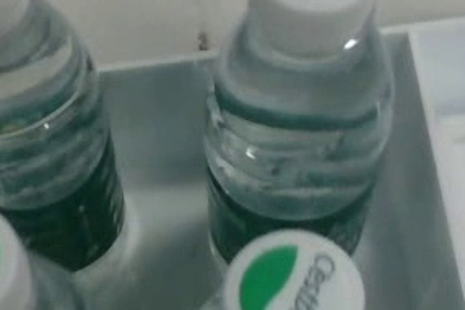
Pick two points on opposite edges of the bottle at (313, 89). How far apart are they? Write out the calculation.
True span ≈ 5.3 cm
Edges: (212, 89), (392, 89)
Span in pixels = 392 − 212 = 180 px
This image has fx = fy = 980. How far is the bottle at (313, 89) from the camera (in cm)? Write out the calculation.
Depth = focal length × true span / span in pixels = 980 × 5.3 / 180 = 28.9 cm
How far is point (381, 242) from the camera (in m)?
0.413
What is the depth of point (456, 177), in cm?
34.3
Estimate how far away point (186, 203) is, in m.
0.432
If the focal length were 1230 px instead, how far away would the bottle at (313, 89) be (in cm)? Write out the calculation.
Depth = focal length × true span / span in pixels = 1230 × 5.3 / 180 = 36.2 cm
